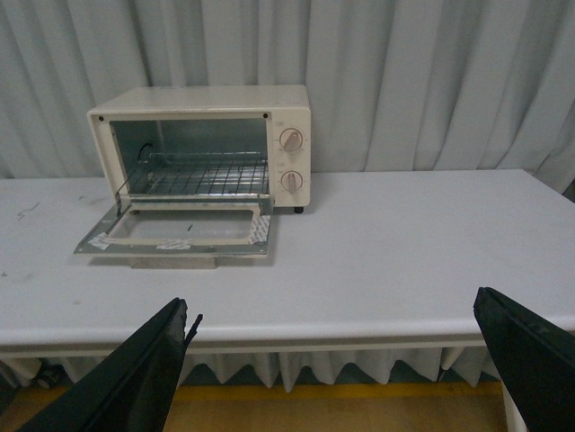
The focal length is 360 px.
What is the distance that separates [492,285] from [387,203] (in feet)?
0.939

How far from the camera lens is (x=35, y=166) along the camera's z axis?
2.621 feet

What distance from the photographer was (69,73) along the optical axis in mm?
670

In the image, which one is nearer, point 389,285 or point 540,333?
point 540,333

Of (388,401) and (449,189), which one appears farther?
(388,401)

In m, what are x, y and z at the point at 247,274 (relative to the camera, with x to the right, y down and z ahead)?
(-0.059, 0.079, 0.517)

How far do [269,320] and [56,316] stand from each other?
275 mm

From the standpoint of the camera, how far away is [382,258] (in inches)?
21.85

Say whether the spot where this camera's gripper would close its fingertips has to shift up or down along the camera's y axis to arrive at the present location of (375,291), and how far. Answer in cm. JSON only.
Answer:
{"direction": "down", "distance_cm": 7.5}

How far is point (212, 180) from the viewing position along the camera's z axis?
2.338ft

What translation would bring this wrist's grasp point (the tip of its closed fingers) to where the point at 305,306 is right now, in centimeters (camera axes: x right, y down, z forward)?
(1.5, 9.0, 36.7)

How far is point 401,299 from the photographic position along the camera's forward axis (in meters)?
0.477

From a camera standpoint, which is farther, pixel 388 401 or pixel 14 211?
pixel 388 401

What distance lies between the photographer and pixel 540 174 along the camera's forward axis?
0.798m

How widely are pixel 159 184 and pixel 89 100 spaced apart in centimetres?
21.7

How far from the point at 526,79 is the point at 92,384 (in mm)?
882

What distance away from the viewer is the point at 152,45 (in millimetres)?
669

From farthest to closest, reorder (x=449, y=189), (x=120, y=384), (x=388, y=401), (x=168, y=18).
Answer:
(x=388, y=401)
(x=449, y=189)
(x=168, y=18)
(x=120, y=384)

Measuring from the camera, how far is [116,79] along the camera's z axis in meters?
0.662

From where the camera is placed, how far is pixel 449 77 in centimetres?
70.8

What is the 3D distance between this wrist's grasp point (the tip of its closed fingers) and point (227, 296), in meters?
0.406

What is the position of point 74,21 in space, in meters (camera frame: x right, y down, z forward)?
(-0.386, -0.359, 0.639)

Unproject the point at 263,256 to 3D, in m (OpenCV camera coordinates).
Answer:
(-0.034, 0.051, 0.504)

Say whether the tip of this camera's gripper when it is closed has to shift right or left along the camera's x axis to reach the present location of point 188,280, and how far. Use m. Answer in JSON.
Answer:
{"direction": "left", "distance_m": 0.151}

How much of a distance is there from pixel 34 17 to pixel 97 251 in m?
0.447

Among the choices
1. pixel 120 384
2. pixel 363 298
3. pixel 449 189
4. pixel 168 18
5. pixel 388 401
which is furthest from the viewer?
pixel 388 401

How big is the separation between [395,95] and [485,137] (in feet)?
0.687
